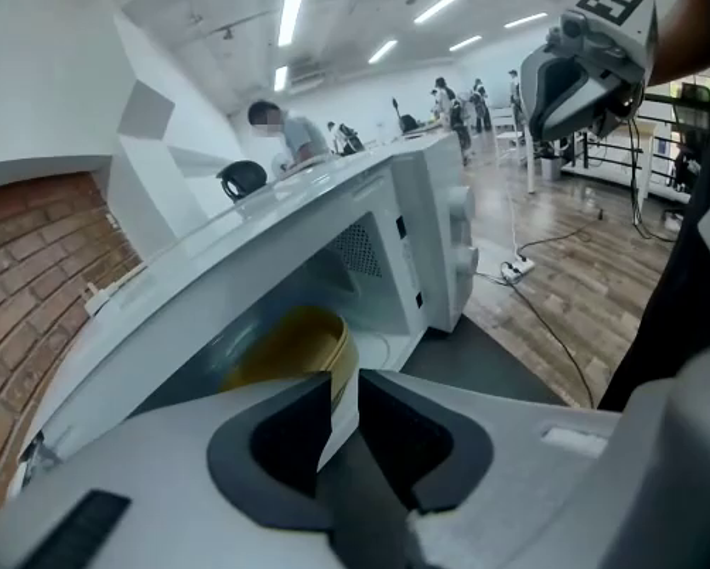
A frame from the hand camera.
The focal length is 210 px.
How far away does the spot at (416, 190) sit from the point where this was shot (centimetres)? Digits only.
17.7

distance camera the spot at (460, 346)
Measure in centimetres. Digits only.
28.6

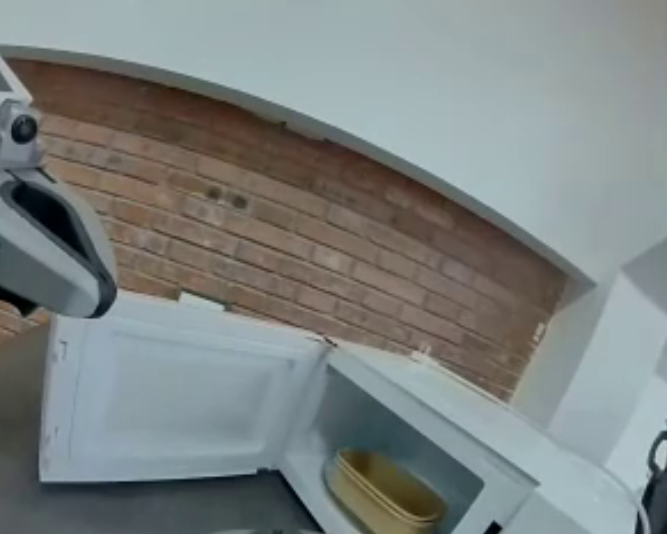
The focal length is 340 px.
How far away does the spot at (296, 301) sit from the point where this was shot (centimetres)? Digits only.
95.3

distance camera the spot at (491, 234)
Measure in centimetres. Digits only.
105.6

